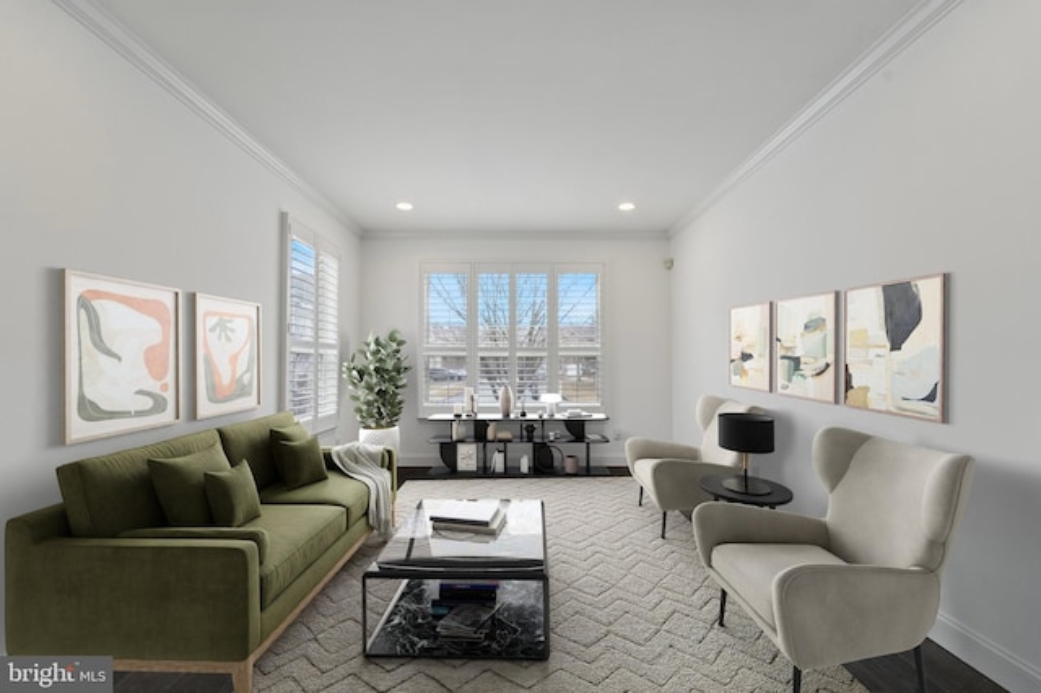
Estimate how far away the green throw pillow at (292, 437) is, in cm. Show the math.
Opposite edges: (270, 443), (309, 432)
Physical size ≈ 29.4 cm
Size in pixels = √((309 − 270)² + (443 − 432)²) = 41 px
Focal length ≈ 480 px
Depth = focal length × physical size / size in pixels = 480 × 29.4 / 41 = 344.2 cm
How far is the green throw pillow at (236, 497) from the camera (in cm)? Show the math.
Opposite edges: (224, 470), (241, 526)
Physical size ≈ 29.0 cm
Size in pixels = √((241 − 224)² + (526 − 470)²) = 59 px
Depth = focal length × physical size / size in pixels = 480 × 29.0 / 59 = 235.9 cm
